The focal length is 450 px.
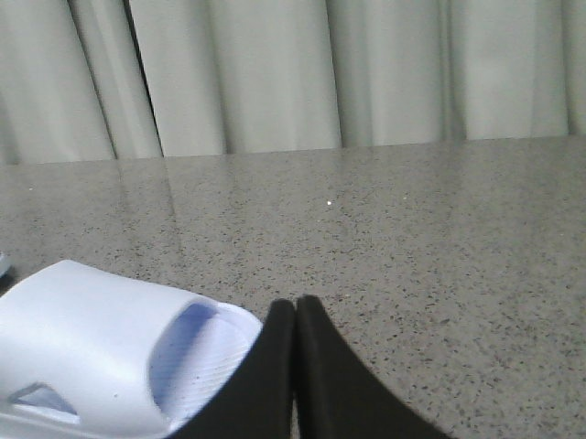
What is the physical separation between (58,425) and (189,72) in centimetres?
50.4

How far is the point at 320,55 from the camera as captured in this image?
58.7cm

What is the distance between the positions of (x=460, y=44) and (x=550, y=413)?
1.633ft

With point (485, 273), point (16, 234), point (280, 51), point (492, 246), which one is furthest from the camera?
point (280, 51)

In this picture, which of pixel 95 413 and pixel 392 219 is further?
pixel 392 219

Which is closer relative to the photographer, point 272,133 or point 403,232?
point 403,232

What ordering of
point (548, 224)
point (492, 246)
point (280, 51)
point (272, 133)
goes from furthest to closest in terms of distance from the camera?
point (272, 133), point (280, 51), point (548, 224), point (492, 246)

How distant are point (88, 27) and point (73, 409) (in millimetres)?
578

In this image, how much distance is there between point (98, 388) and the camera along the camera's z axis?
0.608 feet

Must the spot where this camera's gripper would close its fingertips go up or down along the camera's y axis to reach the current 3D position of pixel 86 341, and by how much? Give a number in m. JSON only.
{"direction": "down", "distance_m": 0.025}

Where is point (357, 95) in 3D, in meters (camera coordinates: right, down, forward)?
(0.084, -0.157, 0.616)

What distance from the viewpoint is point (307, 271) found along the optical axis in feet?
1.063

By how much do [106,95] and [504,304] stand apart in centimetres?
59.8

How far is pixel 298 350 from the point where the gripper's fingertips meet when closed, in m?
0.028

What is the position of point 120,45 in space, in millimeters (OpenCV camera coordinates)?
(-237, -222, 609)

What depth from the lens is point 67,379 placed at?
0.608ft

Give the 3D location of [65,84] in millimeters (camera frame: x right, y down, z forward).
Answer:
(-328, -178, 643)

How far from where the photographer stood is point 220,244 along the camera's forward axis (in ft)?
1.234

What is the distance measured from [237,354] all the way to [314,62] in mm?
455

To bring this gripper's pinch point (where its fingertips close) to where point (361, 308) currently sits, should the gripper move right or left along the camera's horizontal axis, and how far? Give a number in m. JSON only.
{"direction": "right", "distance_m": 0.039}

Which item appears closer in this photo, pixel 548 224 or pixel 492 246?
pixel 492 246

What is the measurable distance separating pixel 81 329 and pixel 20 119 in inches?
24.78

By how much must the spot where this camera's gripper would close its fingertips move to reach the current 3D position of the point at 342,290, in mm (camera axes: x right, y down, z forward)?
(30, 22, 180)

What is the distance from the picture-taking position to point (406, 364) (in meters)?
0.230

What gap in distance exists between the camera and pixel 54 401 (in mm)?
199

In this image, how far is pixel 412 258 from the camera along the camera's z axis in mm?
327

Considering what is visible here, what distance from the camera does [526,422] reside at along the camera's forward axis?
0.192 meters
